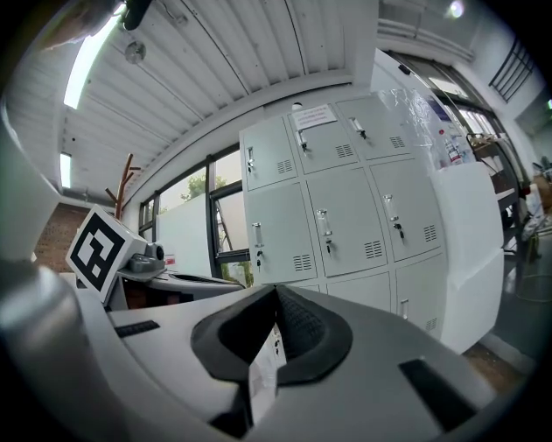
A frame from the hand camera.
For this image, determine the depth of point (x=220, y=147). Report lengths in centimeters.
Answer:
170.8 cm
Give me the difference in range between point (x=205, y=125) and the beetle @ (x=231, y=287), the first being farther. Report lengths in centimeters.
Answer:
The camera can't see the beetle from here.
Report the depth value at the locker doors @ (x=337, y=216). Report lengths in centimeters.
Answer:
50.9 cm
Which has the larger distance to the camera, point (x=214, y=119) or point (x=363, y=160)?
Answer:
Point (x=214, y=119)
